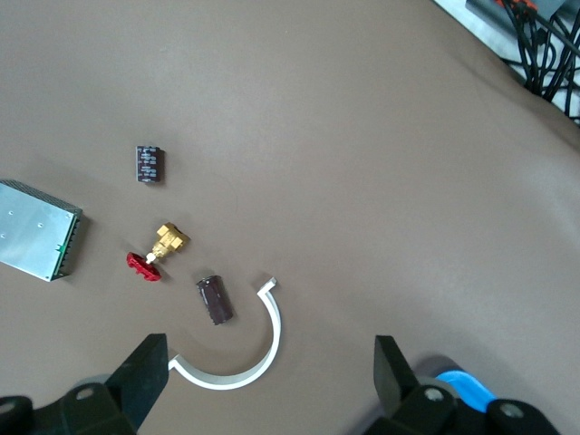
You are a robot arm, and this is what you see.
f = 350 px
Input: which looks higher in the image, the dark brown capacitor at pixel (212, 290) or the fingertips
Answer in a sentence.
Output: In the image, the dark brown capacitor at pixel (212, 290) appears higher than the fingertips.
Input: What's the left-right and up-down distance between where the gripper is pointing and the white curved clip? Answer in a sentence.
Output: That's 0.103 meters left and 0.184 meters down.
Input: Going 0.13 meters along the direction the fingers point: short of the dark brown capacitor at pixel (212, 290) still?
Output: Yes.
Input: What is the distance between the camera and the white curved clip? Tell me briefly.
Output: Approximately 0.480 meters.
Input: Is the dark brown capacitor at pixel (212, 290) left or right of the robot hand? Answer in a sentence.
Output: I'm going with left.
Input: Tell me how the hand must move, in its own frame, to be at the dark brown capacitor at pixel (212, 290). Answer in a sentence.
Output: It's 0.097 meters left, 0.056 meters down and 0.297 meters forward in the gripper's frame.
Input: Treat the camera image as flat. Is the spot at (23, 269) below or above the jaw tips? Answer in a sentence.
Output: In the camera image, the spot at (23, 269) is above the jaw tips.
